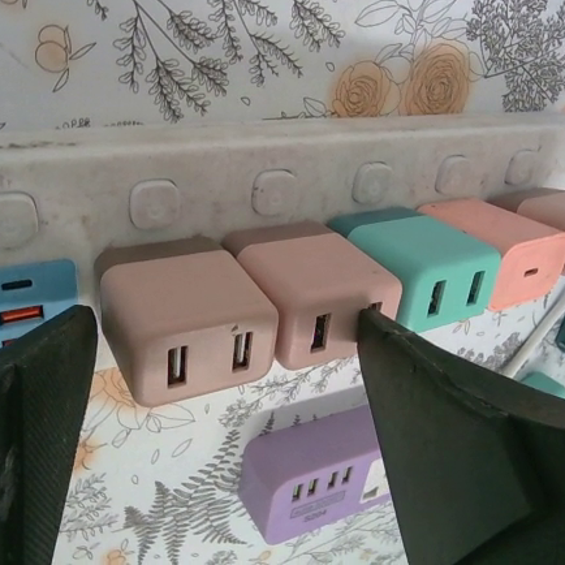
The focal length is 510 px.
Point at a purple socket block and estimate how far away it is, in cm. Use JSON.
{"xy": [310, 474], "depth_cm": 25.3}
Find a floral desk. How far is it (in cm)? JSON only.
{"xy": [199, 31], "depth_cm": 17.0}
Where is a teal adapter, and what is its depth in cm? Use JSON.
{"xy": [431, 272], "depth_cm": 15.4}
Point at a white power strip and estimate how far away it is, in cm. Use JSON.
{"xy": [238, 188], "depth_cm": 16.3}
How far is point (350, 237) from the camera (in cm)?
17.3
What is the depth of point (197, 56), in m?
0.17
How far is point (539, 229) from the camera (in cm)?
18.3
